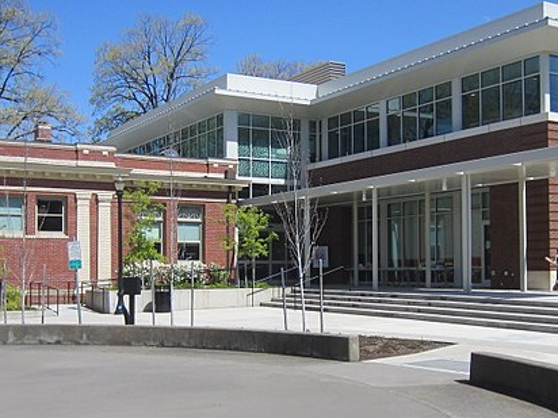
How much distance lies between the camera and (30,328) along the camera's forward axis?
19.1m

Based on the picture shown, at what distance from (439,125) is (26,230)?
17.1m

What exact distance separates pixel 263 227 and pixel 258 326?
10.7m

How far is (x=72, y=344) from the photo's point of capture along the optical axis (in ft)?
61.9

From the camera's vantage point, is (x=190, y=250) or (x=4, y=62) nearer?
(x=190, y=250)

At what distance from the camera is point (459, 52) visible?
28.8 m

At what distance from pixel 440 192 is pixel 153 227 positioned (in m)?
12.3

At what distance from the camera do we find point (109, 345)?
728 inches

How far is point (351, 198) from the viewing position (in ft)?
111

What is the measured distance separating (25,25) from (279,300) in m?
29.1

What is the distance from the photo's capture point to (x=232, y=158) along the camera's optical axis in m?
37.6

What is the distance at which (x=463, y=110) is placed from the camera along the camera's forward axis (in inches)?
1211

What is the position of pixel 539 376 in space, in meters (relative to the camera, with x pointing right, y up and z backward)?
(3.53, -2.28, -10.59)

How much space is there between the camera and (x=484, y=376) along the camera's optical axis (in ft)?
39.1

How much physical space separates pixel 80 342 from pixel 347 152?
20.9 meters

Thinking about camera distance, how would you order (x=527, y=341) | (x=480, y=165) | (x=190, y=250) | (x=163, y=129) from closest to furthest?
(x=527, y=341) < (x=480, y=165) < (x=190, y=250) < (x=163, y=129)

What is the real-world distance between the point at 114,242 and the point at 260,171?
359 inches

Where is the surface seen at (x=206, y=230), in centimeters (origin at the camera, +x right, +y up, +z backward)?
(-334, -101, -3547)

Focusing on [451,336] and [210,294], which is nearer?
[451,336]

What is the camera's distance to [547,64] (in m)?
27.6

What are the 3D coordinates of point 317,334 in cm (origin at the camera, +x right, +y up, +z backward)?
(78, -258, -1578)

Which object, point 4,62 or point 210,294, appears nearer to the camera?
point 210,294

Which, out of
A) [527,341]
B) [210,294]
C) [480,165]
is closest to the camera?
[527,341]
